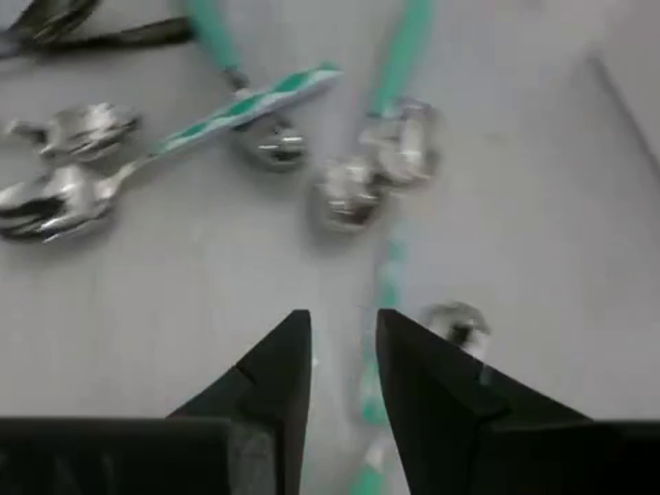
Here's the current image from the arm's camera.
The spoon at <47, 208> is located 15.8 cm from the end effector's fingertips.
